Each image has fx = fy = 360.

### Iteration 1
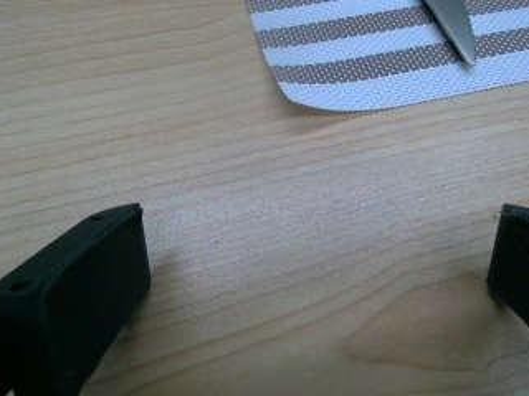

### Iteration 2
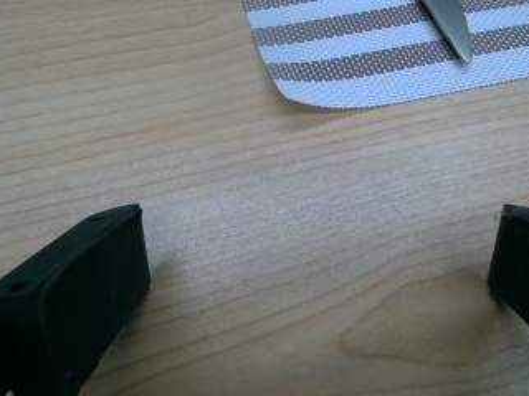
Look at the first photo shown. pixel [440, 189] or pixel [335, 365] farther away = pixel [440, 189]
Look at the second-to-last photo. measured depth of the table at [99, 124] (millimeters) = 121
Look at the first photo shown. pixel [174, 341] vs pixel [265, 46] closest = pixel [174, 341]
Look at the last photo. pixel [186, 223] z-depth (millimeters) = 105
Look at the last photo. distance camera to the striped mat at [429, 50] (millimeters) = 132
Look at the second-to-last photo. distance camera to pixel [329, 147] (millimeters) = 115
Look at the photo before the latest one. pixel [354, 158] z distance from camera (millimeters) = 113
